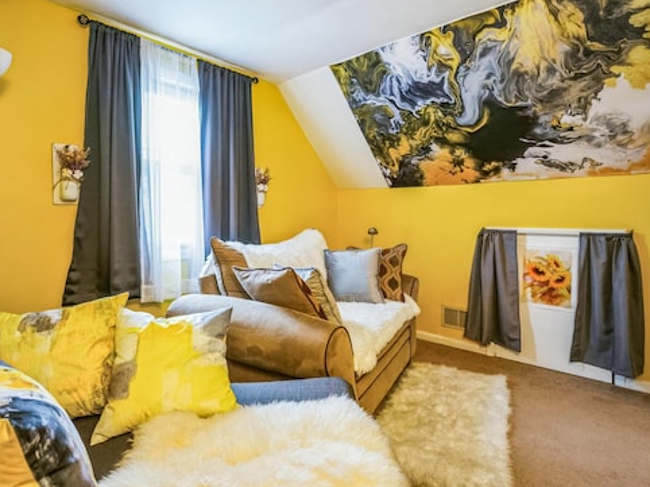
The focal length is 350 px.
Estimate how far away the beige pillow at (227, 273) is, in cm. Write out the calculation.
Endpoints: (217, 238), (229, 296)
Real size ≈ 34.9 cm
Size in pixels = √((229 - 217)² + (296 - 238)²) = 59 px
Depth = focal length × real size / size in pixels = 350 × 34.9 / 59 = 207.0 cm
